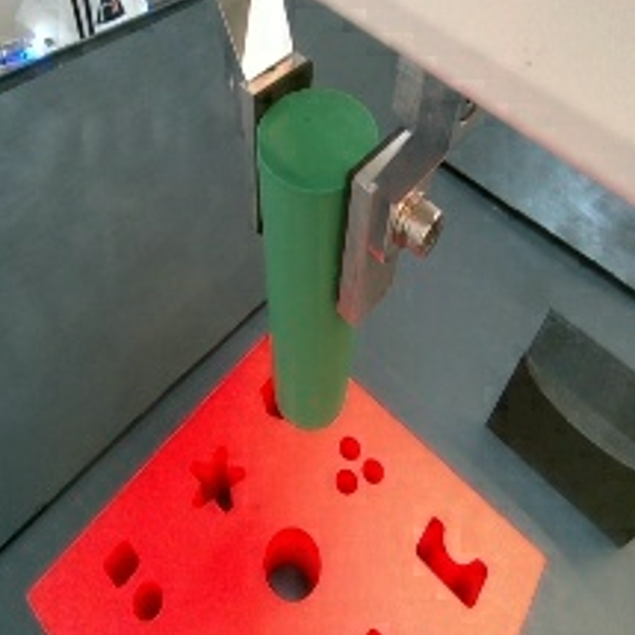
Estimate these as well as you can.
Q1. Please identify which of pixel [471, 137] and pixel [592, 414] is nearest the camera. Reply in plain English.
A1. Pixel [592, 414] is closer.

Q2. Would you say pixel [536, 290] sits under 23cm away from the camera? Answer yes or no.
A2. no

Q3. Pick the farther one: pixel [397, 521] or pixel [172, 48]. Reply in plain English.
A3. The more distant is pixel [172, 48].

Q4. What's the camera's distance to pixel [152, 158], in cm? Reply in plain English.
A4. About 38cm.

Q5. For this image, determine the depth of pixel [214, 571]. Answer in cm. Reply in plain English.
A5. Pixel [214, 571] sits about 27cm away.

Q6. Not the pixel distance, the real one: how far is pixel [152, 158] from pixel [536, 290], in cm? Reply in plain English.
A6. About 40cm, straight-line.

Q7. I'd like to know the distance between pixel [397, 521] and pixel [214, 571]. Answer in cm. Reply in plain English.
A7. The distance is about 12cm.

